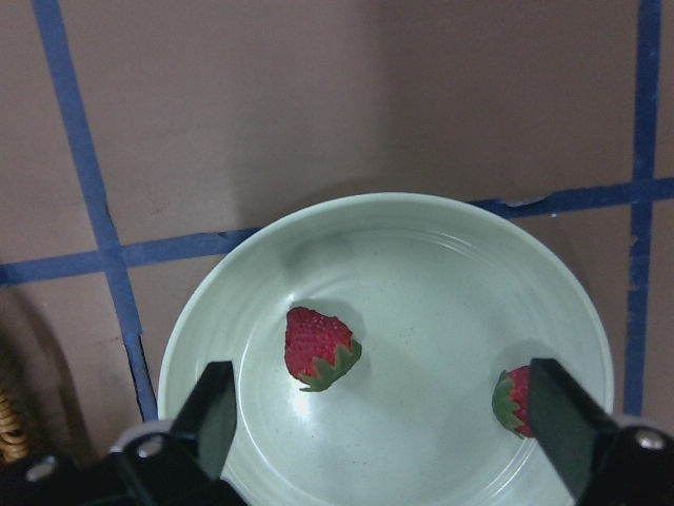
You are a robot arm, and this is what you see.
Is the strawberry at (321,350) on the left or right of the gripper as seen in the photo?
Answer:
Left for the strawberry at (321,350).
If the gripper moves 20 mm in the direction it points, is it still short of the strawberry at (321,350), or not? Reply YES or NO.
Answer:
YES
